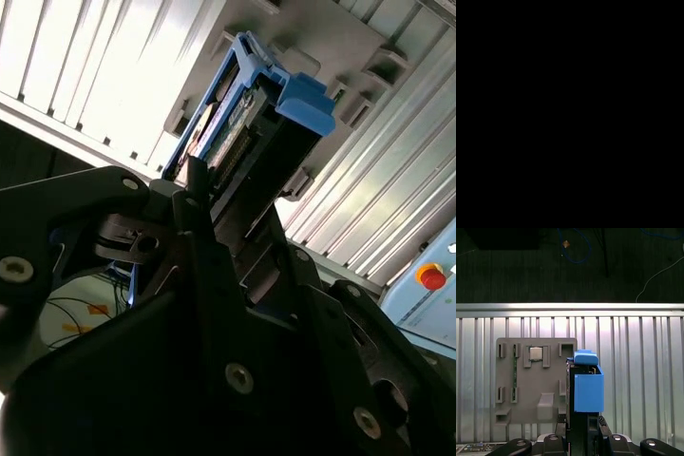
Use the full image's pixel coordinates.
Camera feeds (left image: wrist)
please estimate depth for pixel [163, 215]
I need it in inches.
4.6
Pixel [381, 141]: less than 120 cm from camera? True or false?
true
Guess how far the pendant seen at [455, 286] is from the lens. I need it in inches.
22.5
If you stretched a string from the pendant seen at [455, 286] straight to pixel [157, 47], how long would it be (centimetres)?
52.6
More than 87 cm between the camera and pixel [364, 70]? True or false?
false
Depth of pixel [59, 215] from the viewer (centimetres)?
8.7
